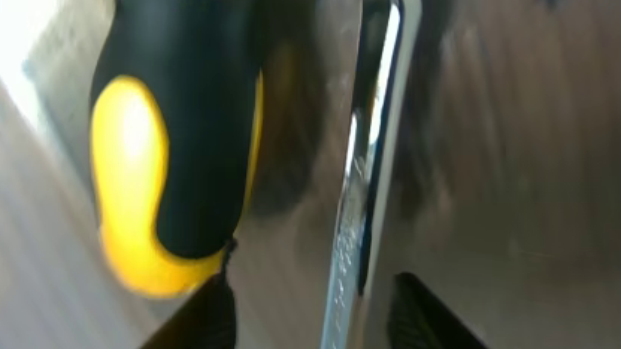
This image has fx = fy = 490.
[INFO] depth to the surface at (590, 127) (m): 0.100
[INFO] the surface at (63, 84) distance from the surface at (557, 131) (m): 0.109
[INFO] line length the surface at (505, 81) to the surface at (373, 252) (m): 0.050
